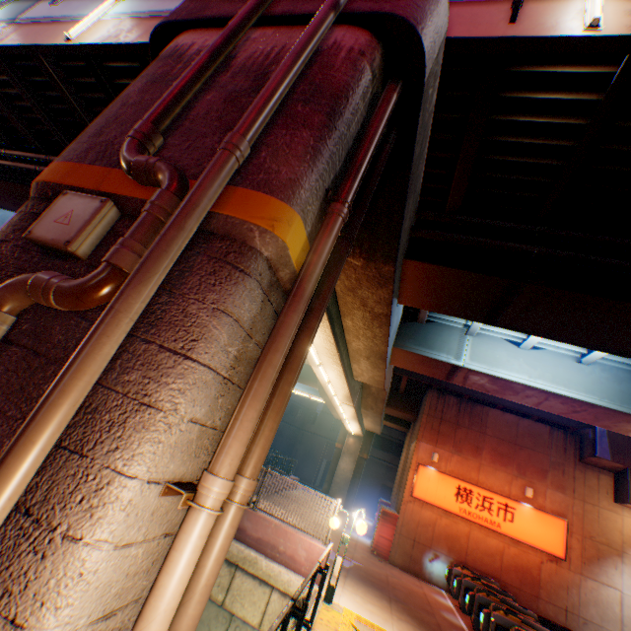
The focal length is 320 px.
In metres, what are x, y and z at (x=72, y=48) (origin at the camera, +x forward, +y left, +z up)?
(7.28, 5.61, 6.15)

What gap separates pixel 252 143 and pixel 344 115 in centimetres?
114

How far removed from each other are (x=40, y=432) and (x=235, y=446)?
112 centimetres

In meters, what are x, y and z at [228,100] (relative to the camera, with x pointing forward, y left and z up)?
(3.50, 0.97, 2.39)

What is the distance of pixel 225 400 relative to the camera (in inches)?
104

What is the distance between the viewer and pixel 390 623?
27.6 ft

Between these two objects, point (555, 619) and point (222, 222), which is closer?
point (222, 222)

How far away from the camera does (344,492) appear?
28.3m

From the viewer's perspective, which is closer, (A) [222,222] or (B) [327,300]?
(A) [222,222]

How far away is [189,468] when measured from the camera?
94.7 inches

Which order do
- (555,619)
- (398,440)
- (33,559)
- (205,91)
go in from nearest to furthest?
(33,559), (205,91), (555,619), (398,440)

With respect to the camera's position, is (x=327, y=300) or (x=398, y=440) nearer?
(x=327, y=300)

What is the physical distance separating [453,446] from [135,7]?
20641 millimetres

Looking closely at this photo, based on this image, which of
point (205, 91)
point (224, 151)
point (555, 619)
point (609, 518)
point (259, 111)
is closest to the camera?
point (224, 151)

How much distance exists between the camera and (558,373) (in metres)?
10.5

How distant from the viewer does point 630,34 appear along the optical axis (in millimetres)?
4043

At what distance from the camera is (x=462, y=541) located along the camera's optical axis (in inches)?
588

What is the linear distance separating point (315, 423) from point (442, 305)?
3769 centimetres

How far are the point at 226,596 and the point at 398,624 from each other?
15.7 ft

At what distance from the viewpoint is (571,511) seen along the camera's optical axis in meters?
14.8

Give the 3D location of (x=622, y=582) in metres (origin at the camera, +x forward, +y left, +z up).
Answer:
(13.44, -13.08, -11.36)

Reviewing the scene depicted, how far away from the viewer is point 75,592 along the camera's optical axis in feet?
5.74

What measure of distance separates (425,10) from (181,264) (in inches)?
168
